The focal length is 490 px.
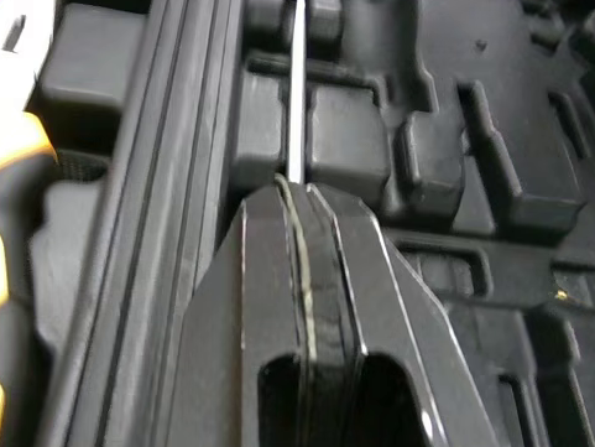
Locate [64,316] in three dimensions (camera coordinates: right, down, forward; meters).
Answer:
(-0.041, 0.016, 0.083)

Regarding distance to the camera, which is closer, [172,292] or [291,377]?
[291,377]

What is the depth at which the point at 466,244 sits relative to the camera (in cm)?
12.4

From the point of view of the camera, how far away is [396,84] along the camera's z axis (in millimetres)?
146

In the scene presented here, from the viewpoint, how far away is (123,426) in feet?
0.25

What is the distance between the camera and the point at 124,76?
0.11 meters

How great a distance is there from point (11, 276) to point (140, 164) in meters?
0.03

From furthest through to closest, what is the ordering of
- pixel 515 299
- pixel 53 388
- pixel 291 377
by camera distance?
pixel 515 299 → pixel 53 388 → pixel 291 377

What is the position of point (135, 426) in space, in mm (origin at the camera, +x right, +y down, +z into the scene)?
(-26, 32, 76)

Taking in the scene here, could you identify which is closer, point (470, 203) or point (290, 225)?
point (290, 225)

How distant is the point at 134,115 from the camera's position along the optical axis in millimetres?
106

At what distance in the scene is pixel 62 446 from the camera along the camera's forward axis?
7.3 centimetres

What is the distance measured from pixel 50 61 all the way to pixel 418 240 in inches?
3.90

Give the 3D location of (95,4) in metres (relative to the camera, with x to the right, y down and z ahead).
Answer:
(-0.057, -0.062, 0.133)

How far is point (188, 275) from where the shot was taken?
0.09m

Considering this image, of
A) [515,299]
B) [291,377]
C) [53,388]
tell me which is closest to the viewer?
[291,377]

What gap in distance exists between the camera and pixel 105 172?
0.335 ft

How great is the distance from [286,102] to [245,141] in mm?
19

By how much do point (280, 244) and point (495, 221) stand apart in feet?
0.27

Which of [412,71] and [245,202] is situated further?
[412,71]

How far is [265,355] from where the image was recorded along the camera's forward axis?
54 millimetres

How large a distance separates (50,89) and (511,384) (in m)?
0.12

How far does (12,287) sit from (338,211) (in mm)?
59
